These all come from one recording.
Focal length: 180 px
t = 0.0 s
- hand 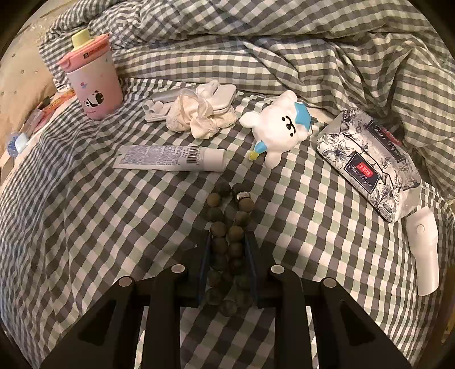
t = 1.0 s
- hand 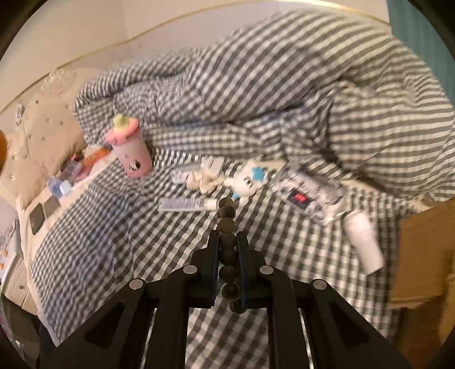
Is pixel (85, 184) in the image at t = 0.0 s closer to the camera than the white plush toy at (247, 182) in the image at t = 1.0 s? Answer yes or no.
yes

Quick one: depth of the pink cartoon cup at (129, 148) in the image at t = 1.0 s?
34.7 cm

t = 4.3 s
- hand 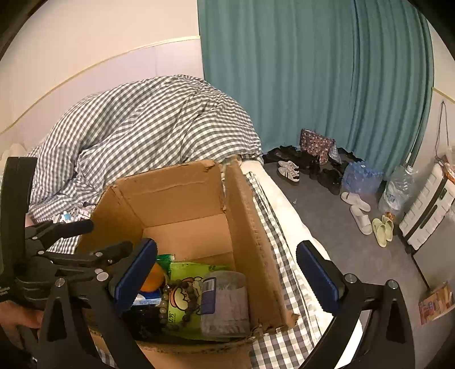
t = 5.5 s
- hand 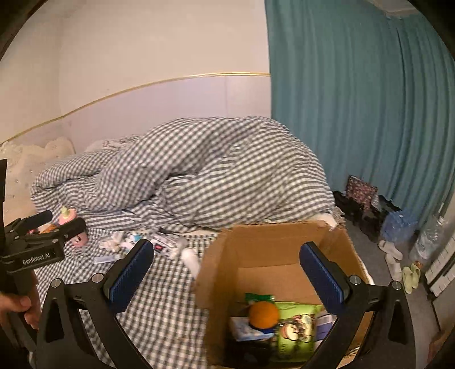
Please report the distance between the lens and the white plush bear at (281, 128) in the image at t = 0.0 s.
13.4 cm

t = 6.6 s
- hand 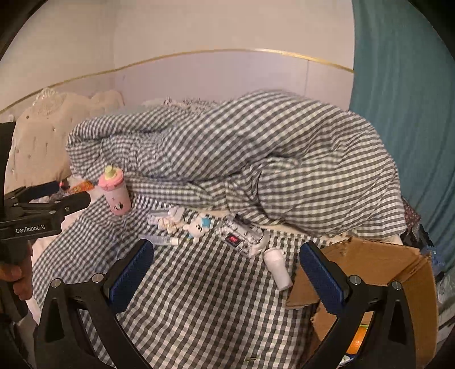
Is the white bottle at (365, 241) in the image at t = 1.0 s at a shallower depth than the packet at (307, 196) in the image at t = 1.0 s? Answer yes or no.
yes

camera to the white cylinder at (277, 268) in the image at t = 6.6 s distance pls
33.9 cm

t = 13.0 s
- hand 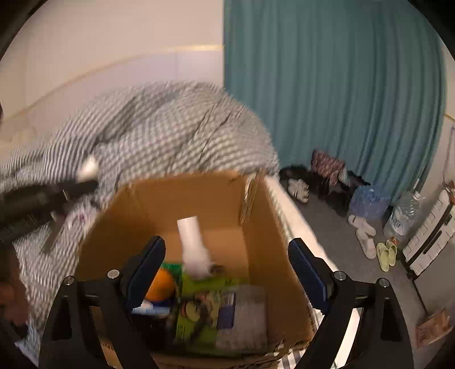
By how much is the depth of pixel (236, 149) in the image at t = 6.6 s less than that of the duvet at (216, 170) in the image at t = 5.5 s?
9.7 cm

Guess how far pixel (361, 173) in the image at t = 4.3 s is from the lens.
115.8 cm

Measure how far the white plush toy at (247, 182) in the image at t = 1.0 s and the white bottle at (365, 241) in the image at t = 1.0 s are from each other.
21.1 cm

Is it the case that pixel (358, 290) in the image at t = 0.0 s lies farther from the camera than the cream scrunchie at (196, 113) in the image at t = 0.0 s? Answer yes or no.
no

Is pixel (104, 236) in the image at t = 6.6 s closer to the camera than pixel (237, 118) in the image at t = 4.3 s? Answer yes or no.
yes

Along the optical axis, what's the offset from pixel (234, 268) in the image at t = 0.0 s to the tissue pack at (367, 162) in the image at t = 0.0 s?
2.5 cm

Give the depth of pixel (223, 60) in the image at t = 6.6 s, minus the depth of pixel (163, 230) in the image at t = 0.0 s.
87.0 cm

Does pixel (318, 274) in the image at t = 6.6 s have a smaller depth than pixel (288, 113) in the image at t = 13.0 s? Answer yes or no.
yes

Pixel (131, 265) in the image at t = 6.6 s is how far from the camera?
7.8 cm

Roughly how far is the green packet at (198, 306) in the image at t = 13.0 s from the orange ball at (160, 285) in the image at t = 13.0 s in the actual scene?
6.3 cm

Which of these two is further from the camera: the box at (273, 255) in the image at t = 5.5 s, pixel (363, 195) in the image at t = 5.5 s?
pixel (363, 195) in the image at t = 5.5 s

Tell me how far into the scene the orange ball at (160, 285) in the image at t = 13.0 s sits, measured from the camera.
20.7 cm

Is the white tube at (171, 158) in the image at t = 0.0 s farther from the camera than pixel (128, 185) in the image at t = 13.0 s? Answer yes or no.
no

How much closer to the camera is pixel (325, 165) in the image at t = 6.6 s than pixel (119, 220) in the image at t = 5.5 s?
19.2 cm

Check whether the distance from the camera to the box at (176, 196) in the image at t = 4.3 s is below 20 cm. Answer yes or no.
no

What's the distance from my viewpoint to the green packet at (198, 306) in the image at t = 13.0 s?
21.2 cm

